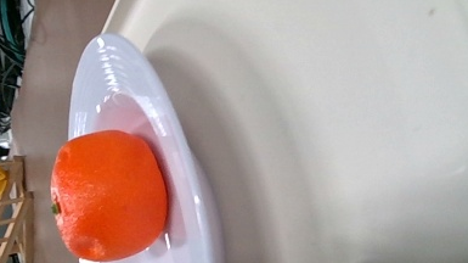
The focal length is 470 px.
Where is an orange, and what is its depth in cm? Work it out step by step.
Pixel: (108, 190)
Edges: (96, 133), (121, 257)
Size in the image = √((121 - 96)² + (257 - 133)²) = 126 px
Real size ≈ 6.8 cm
Distance = focal length × real size / size in the image = 470 × 6.8 / 126 = 25.4 cm
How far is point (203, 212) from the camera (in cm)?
18.3
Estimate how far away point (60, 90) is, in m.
0.548
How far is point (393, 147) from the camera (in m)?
0.132
